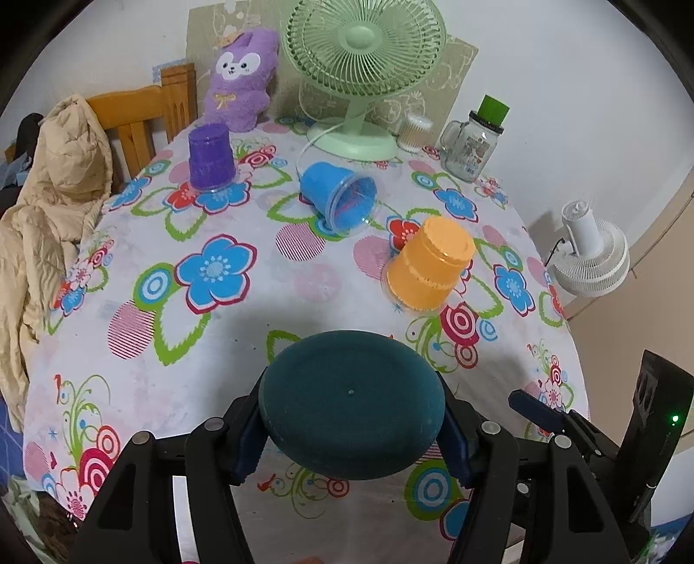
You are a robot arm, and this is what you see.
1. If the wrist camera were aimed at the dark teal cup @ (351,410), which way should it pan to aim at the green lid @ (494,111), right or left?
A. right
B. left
A
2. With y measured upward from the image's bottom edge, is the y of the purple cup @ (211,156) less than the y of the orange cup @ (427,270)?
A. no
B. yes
A
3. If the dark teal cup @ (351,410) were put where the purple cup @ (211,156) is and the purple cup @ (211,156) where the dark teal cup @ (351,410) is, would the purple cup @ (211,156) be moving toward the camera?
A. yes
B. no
A
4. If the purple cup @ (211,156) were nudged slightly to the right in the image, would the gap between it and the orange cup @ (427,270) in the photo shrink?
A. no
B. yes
B
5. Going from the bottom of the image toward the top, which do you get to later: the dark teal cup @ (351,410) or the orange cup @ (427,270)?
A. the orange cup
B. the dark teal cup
A
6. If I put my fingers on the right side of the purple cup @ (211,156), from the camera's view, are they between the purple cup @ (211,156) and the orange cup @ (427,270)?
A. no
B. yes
B
